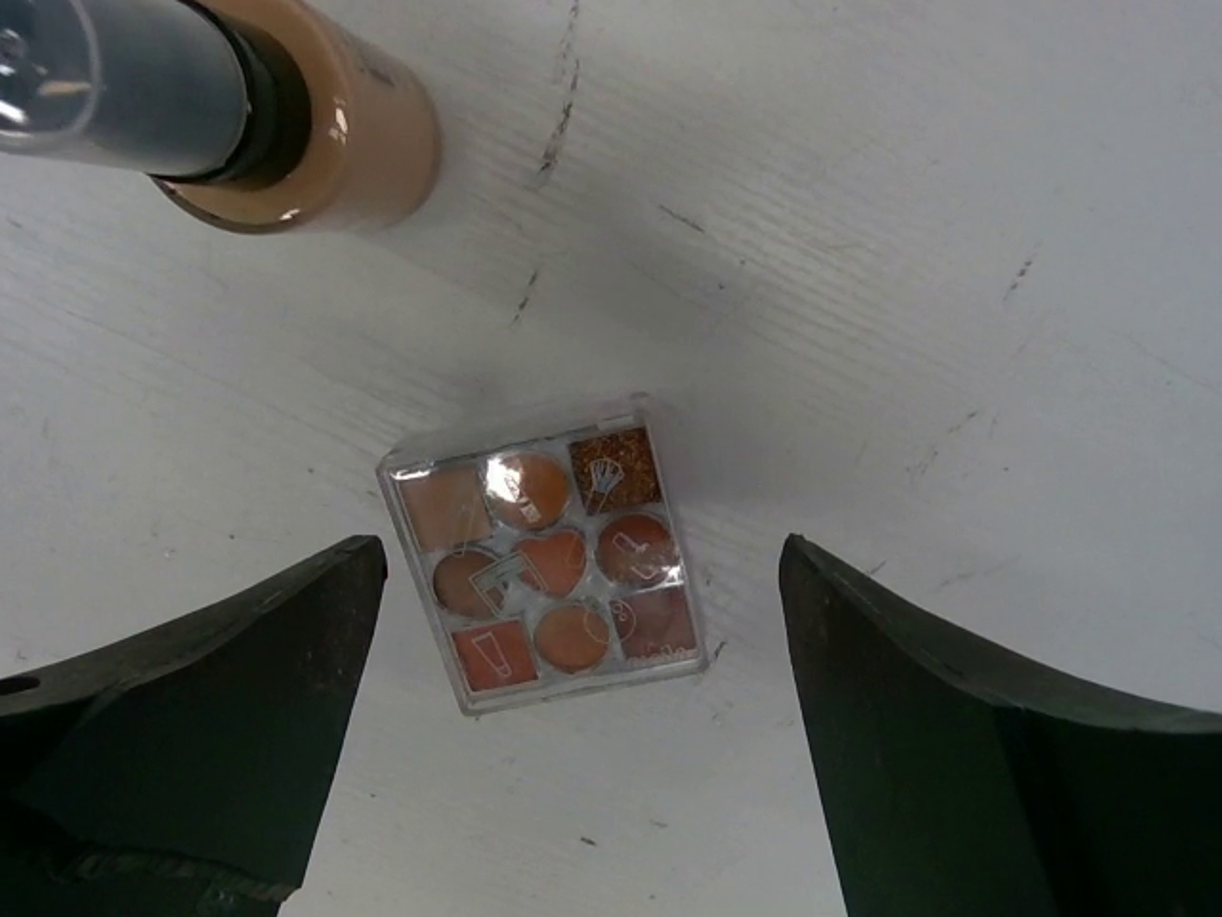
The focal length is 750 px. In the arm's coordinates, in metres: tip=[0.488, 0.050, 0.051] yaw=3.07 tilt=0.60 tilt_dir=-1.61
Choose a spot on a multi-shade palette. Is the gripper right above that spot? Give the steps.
Multi-shade palette: at (545, 554)
Where the gripper would land: (588, 503)
Gap right in the image ≈ -0.011 m
Gap up in the image ≈ -0.014 m
Image right, in the arm's axes = (cos(yaw), sin(yaw)) = (cos(3.07), sin(3.07)) = (-0.997, 0.072)
Image up, in the arm's axes = (-sin(yaw), cos(yaw)) = (-0.072, -0.997)
Move = gap right * image right + gap up * image up = -0.011 * (-0.997, 0.072) + (-0.014) * (-0.072, -0.997) = (0.012, 0.013) m
New position = tip + move = (0.488, 0.050) + (0.012, 0.013) = (0.500, 0.063) m
Distance to move = sqrt(0.012^2 + 0.013^2) = 0.018 m
Lined up (within 0.02 m)? 0.018 < 0.02, so yes
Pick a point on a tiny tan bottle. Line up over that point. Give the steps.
Tiny tan bottle: at (270, 123)
Where the gripper would land: (588, 503)
Gap right in the image ≈ -0.039 m
Gap up in the image ≈ 0.074 m
Image right, in the arm's axes = (cos(yaw), sin(yaw)) = (cos(3.07), sin(3.07)) = (-0.997, 0.072)
Image up, in the arm's axes = (-sin(yaw), cos(yaw)) = (-0.072, -0.997)
Move = gap right * image right + gap up * image up = -0.039 * (-0.997, 0.072) + 0.074 * (-0.072, -0.997) = (0.034, -0.077) m
New position = tip + move = (0.488, 0.050) + (0.034, -0.077) = (0.522, -0.027) m
Distance to move = sqrt(0.034^2 + (-0.077)^2) = 0.084 m
Lined up before the move (within 0.02 m)? 0.084 >= 0.02, so no
